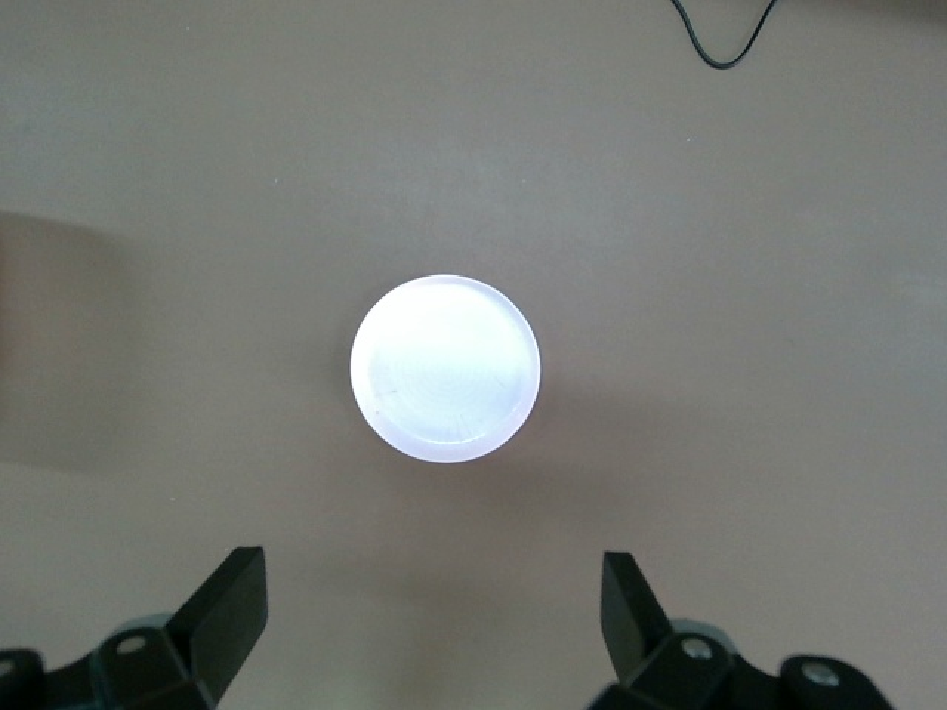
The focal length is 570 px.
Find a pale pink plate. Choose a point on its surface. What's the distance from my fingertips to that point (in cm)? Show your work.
Where the fingertips would meet: at (439, 565), depth ≈ 16.4 cm
Pale pink plate: at (444, 370), depth ≈ 57.3 cm
Forward = object depth - fingertip depth = 57.3 - 16.4 = 40.9 cm
Right of the fingertips ≈ -2.2 cm
Down from the fingertips ≈ -4.7 cm
Total distance = √(forward² + right² + down²) = √(40.9² + (-2.2)² + (-4.7)²) = 41.2 cm
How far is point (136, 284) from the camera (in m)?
0.575
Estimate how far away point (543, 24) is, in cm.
53.3
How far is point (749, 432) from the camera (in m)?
0.575
